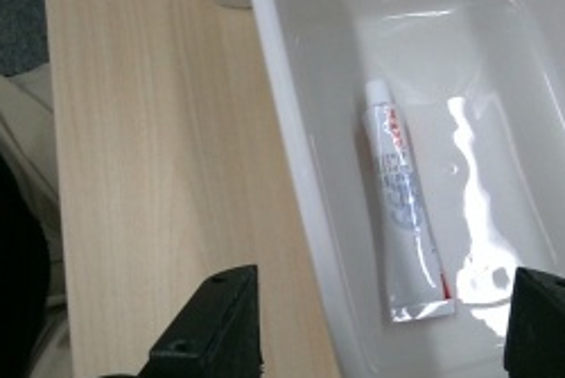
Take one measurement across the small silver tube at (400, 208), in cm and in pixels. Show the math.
Actual size ~ 14.0 cm
Endpoints: (375, 79), (422, 317)
Size in pixels = sqrt((422 - 375)**2 + (317 - 79)**2) = 243 px
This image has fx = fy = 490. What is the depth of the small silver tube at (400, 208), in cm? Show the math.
Depth = focal length * actual size / size in pixels = 490 * 14.0 / 243 = 28.2 cm
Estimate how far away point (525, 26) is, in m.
0.311
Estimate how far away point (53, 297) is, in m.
0.354
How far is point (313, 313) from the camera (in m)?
0.267
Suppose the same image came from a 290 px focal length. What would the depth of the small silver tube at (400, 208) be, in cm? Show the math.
Depth = focal length * actual size / size in pixels = 290 * 14.0 / 243 = 16.7 cm
